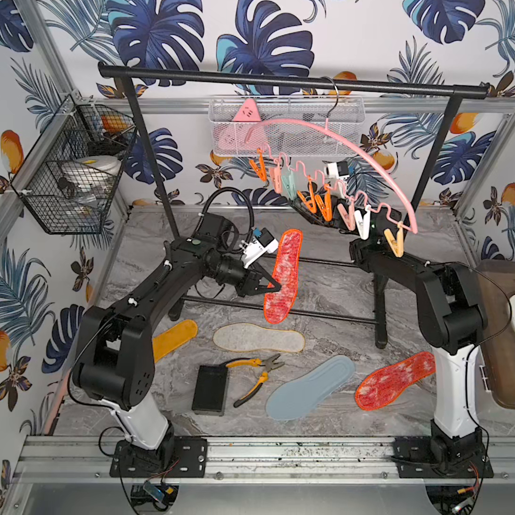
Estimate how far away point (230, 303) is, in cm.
98.9
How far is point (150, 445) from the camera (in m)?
0.627
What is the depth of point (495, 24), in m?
0.816
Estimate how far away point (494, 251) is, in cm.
109.8
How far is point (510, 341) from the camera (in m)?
0.729
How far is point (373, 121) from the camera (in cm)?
101.4
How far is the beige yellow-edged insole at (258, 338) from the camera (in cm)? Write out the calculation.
True span ≈ 24.5 cm
Edge pixels: (212, 337), (305, 339)
Span in pixels = sqrt((305 - 212)^2 + (339 - 337)^2) = 93 px
Focal length ≈ 350 px
Distance = focal length * true span / span in pixels = 350 * 24.5 / 93 = 92.2 cm
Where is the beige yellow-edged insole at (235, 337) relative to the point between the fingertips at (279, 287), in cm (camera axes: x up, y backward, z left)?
-14.7, -12.0, 11.3
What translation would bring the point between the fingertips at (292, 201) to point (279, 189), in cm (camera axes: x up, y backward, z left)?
3.0, -2.3, 2.7
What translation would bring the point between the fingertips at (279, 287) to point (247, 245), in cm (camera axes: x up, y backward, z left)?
9.5, 5.9, 6.8
